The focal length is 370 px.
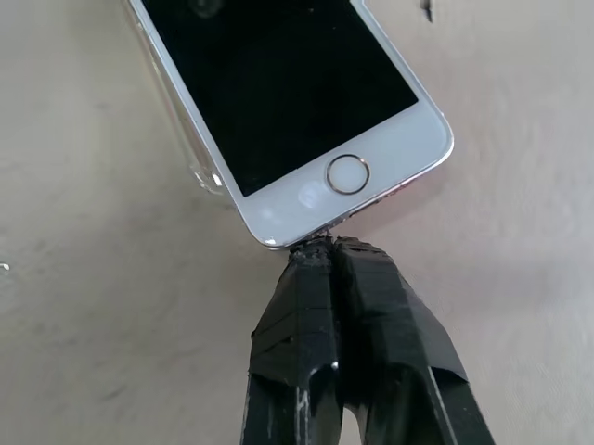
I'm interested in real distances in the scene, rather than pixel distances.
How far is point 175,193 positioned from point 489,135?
9.6 cm

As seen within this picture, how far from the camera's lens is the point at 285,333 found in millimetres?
62

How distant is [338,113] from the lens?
103mm

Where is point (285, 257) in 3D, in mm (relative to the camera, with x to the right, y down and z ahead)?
(-2, 10, 106)

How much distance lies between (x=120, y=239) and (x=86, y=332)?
1.07 inches

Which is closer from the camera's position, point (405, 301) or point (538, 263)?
point (405, 301)

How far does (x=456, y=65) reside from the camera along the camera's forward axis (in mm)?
115

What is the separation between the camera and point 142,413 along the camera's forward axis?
9.6 centimetres

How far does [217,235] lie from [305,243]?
28 millimetres

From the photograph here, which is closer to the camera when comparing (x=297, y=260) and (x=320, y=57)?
(x=297, y=260)

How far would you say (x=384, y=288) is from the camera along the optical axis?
0.068 meters

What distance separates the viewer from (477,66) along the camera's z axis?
0.115m

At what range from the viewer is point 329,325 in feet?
0.202

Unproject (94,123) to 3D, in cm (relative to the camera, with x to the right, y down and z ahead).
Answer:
(-6.3, -3.1, 11.5)

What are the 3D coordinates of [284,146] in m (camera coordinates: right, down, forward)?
(-0.002, -0.021, 0.101)

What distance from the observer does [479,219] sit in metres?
0.106

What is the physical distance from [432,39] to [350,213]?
0.065 metres

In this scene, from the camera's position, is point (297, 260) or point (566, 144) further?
point (566, 144)

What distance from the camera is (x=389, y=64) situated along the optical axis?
10.6 cm

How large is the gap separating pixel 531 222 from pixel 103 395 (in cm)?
13.0

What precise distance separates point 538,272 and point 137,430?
0.389 ft
